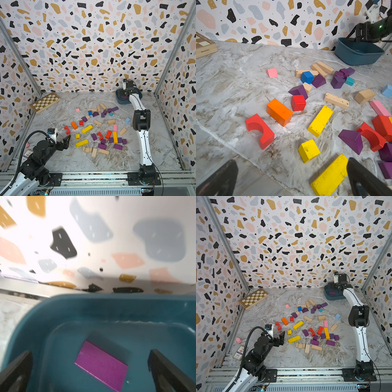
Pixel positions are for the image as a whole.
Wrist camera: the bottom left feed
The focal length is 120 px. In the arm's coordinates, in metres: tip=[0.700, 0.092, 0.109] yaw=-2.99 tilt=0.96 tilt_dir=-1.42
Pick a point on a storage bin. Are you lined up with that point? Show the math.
Storage bin: pixel (126, 304)
Going straight down, the gripper lands at: (92, 356)
Gap right in the image ≈ 0.038 m
Gap up in the image ≈ 0.049 m
Image right, in the arm's axes = (cos(yaw), sin(yaw)) = (cos(-2.99), sin(-2.99)) = (-0.989, -0.151)
Image up, in the arm's axes = (-sin(yaw), cos(yaw)) = (0.151, -0.989)
Move = gap right × image right + gap up × image up = 0.038 × (-0.989, -0.151) + 0.049 × (0.151, -0.989) = (-0.030, -0.054) m
Goal = tip + move = (0.700, 0.092) + (-0.030, -0.054) = (0.670, 0.038) m
Length of the move = √((-0.030)² + (-0.054)²) = 0.062 m
Lined up (within 0.02 m)? 0.062 ≥ 0.02, so no
